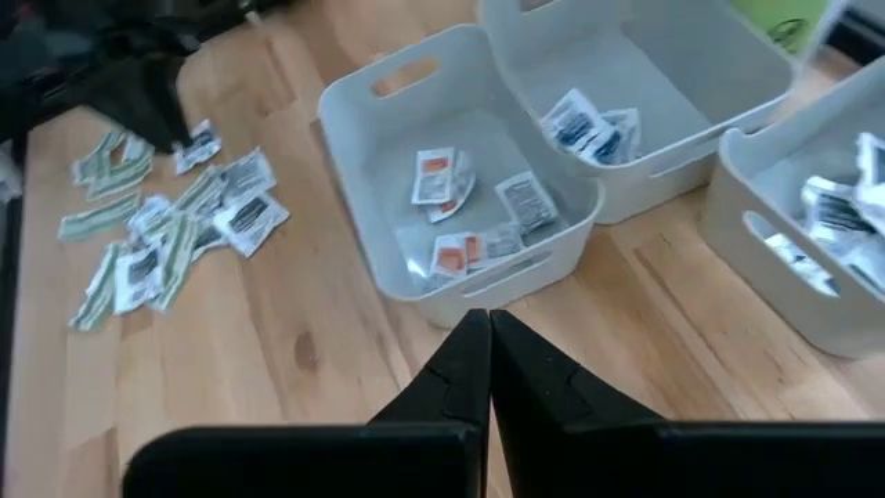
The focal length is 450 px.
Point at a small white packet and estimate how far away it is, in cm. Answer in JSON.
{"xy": [246, 220], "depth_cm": 39.4}
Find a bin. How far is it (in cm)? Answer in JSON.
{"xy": [459, 111], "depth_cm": 39.2}
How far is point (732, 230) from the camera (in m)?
0.267
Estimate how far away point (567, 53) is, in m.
0.401
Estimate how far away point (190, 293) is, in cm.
37.5
